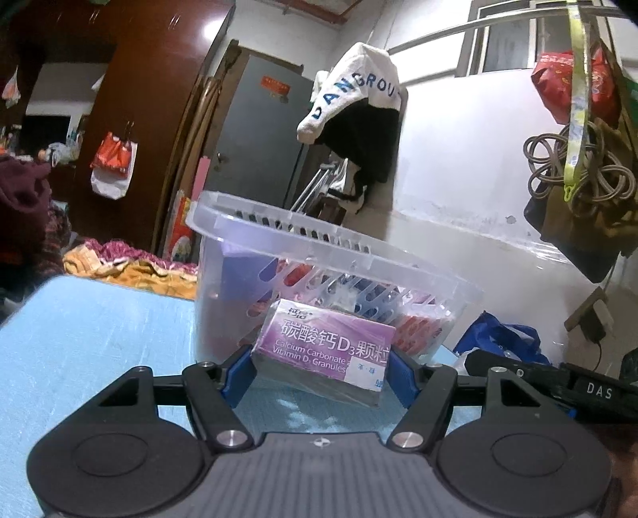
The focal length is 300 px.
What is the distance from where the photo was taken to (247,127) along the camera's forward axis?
2.250 m

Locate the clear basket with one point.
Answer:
(319,287)

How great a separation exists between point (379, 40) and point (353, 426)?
2312 mm

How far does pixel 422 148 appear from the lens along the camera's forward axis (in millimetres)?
1131

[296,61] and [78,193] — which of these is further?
[296,61]

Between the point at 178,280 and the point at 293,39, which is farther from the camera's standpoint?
the point at 293,39

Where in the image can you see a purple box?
(325, 346)

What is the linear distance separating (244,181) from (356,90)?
5.318ft

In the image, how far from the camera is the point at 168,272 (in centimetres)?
99.7

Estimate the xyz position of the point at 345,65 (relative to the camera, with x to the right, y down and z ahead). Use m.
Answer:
(0.116, -0.933, 1.023)

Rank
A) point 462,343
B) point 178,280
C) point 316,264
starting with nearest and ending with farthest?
point 316,264 → point 462,343 → point 178,280

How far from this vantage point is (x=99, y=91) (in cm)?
139.8

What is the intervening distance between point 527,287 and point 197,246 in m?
2.439

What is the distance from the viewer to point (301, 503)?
0.137 feet

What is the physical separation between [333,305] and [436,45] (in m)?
1.588

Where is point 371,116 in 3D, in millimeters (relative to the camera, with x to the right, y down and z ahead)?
(241, -757, 1185)

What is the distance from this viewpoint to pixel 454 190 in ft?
3.141

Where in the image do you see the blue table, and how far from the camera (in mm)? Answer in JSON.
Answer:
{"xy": [87, 331], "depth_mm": 196}

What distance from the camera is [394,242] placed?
1225 mm

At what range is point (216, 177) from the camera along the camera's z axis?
2.323m
